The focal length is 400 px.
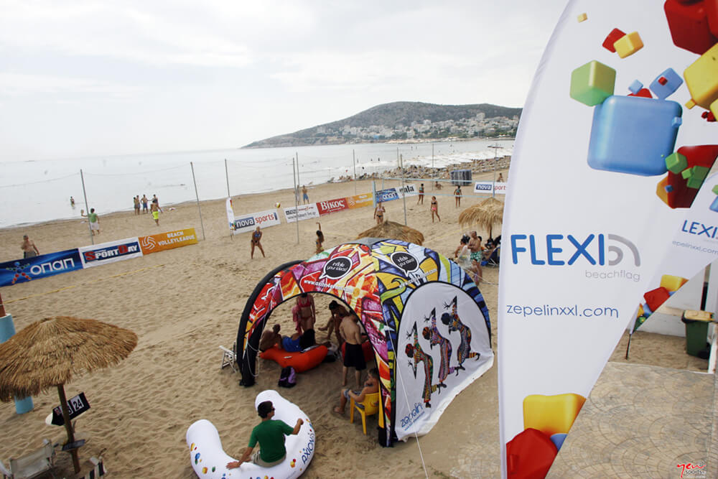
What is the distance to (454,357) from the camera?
20.5 ft

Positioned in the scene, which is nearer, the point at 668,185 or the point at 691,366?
the point at 668,185

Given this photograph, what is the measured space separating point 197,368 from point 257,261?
6.80 metres

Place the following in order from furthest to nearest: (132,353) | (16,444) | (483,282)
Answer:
(483,282) → (132,353) → (16,444)

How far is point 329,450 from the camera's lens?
5.27 metres

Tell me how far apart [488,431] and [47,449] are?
218 inches

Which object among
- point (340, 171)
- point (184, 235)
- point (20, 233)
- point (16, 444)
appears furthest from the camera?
point (340, 171)

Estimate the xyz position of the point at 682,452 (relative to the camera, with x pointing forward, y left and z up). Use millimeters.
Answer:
(4523, -3668, -2418)

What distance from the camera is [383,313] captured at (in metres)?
5.35

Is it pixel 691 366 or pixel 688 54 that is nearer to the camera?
pixel 688 54

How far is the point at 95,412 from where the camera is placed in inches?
250

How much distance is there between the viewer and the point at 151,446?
5.58m

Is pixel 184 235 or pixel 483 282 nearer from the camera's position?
pixel 483 282

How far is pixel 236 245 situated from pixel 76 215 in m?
25.8

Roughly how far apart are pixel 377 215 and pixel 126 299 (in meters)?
9.64

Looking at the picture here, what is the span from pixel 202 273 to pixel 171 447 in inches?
320

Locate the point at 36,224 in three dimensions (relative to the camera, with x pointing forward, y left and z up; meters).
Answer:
(27.11, 21.93, 1.02)

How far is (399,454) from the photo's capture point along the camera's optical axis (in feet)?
16.8

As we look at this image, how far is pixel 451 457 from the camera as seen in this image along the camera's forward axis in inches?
195

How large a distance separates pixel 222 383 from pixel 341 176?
163 feet

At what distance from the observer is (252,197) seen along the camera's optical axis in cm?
3616

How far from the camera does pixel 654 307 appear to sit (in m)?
3.81

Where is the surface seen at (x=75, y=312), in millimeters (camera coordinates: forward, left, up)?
(10336, 7340, -1898)
